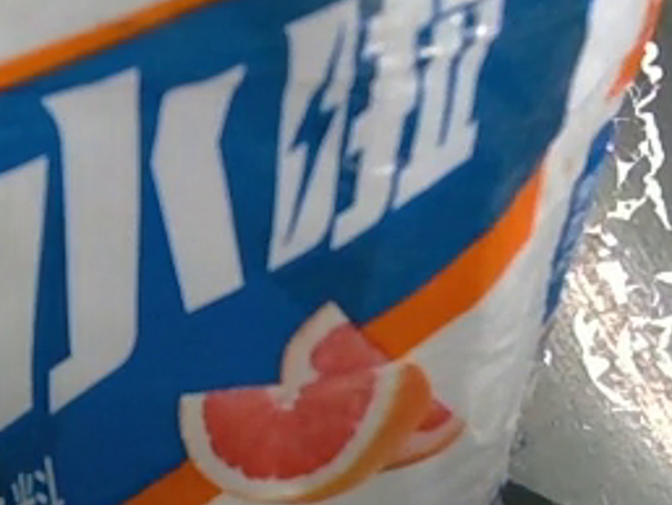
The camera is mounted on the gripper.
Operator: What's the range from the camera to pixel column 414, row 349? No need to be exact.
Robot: 62 mm
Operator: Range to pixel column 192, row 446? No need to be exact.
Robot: 62 mm
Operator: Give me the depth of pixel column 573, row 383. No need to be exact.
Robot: 344 mm
